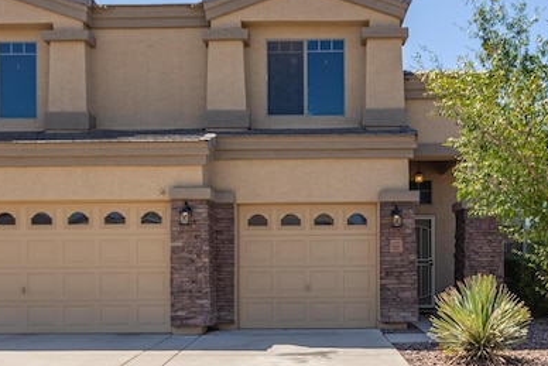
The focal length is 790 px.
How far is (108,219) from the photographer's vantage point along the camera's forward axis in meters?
15.1

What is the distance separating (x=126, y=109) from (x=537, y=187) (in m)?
9.69

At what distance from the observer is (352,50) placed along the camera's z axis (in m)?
16.7

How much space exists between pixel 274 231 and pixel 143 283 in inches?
109

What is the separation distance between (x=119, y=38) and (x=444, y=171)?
25.6 feet

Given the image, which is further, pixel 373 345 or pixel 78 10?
pixel 78 10

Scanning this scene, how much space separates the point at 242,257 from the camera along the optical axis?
15622 mm

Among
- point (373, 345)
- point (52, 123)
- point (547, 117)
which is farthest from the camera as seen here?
point (52, 123)

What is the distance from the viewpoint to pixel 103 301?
14960 millimetres

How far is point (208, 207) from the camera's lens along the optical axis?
14820mm

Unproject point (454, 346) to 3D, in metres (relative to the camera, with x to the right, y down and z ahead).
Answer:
(2.63, 2.40, 12.02)

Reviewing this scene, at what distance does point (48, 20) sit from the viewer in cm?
1638

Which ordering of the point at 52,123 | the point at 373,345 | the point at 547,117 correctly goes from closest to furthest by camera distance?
the point at 547,117 < the point at 373,345 < the point at 52,123

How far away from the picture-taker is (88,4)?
53.7ft

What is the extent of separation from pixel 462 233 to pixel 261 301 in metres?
4.49

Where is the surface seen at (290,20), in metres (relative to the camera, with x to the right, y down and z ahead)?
(0.34, -3.37, 16.37)

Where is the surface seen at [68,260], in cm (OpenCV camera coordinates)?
(-394, 149, 1500)

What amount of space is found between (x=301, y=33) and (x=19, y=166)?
252 inches

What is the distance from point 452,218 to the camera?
18.3m

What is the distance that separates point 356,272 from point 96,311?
506cm

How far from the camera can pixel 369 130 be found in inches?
627

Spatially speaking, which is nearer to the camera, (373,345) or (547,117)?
(547,117)
